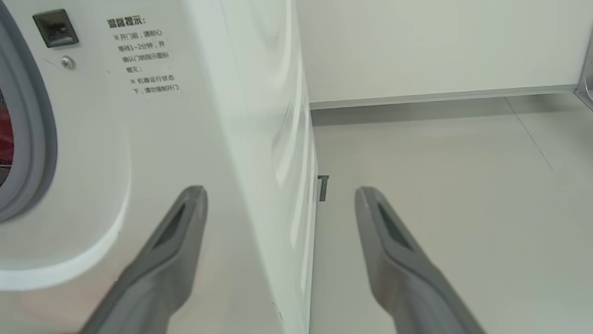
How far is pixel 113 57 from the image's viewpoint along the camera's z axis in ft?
0.592

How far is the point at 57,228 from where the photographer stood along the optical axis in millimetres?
294

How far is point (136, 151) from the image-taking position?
216mm

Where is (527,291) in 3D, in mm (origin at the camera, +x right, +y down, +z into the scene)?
(287, 155, 495)

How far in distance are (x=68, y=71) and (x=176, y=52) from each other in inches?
3.02

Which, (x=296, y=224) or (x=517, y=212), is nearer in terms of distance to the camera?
(x=296, y=224)

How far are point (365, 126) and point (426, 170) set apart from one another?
0.187 m

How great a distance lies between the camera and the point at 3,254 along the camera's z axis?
32.1 cm

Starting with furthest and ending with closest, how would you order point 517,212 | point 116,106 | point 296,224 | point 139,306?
point 517,212
point 296,224
point 116,106
point 139,306

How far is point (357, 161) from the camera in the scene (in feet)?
2.449

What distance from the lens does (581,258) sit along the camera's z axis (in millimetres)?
523

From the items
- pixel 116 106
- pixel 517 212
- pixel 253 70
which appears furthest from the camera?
pixel 517 212

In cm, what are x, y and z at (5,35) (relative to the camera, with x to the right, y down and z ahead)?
(-15.8, -7.2, 19.0)

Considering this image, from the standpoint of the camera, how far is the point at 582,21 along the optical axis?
678 millimetres

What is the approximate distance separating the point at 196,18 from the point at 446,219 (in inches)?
20.99

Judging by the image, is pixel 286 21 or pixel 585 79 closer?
pixel 286 21

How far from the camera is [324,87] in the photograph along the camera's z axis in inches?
30.88

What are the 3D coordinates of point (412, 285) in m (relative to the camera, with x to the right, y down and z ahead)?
(0.021, 0.022, 0.073)

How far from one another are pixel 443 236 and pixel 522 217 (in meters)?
0.124

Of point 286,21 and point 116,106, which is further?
point 286,21

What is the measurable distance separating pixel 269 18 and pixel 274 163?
0.433 feet

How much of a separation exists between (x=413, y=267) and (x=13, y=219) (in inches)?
13.18

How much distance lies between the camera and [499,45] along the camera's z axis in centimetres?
71.2
